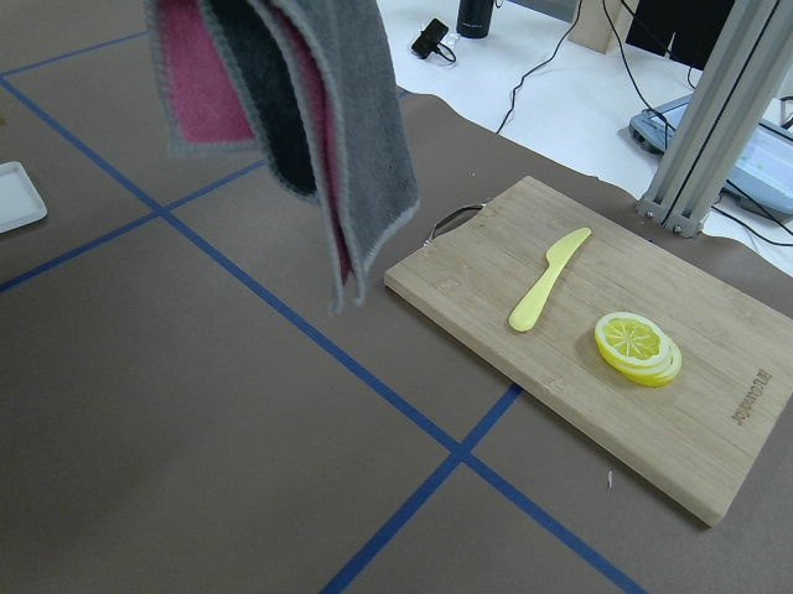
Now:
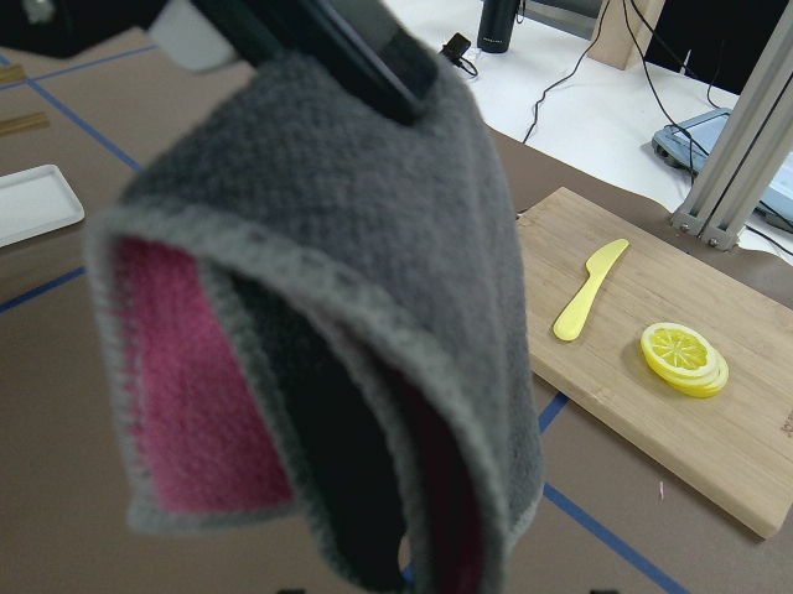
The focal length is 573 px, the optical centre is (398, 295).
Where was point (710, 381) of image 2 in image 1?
[661, 370]
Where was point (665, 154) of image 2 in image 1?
[642, 139]
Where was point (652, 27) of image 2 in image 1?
[633, 11]
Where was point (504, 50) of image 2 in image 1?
[484, 34]
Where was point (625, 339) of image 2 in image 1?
[581, 329]
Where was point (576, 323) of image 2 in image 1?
[532, 313]
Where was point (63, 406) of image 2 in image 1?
[18, 405]
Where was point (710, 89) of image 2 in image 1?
[691, 71]
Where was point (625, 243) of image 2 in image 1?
[587, 231]
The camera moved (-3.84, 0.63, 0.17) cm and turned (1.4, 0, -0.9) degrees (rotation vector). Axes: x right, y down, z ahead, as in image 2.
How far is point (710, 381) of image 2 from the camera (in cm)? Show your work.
Same point in image 1: (661, 370)
Lens distortion: small
With the camera's turn undone = (661, 370) rotated by (-1.4, 0, 0.9) degrees = (661, 388)
Shift in x = 661 − 710 = -49 px
Pixels from centre = 661 − 398 = 263 px
Depth = (focal length × move right − pixels from centre × move ahead) / shift = (573 × (-3.84) − 263 × 0.17) / (-49) = (-2200.32 − 44.71) / (-49) = -2245.03 / (-49) = 45.8 cm
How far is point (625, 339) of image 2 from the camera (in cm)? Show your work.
Same point in image 1: (581, 329)
Lens distortion: small
With the camera's turn undone = (581, 329) rotated by (-1.4, 0, 0.9) degrees = (581, 346)
Shift in x = 581 − 625 = -44 px
Pixels from centre = 581 − 398 = 183 px
Depth = (focal length × move right − pixels from centre × move ahead) / shift = (573 × (-3.84) − 183 × 0.17) / (-44) = (-2200.32 − 31.11) / (-44) = -2231.43 / (-44) = 50.7 cm
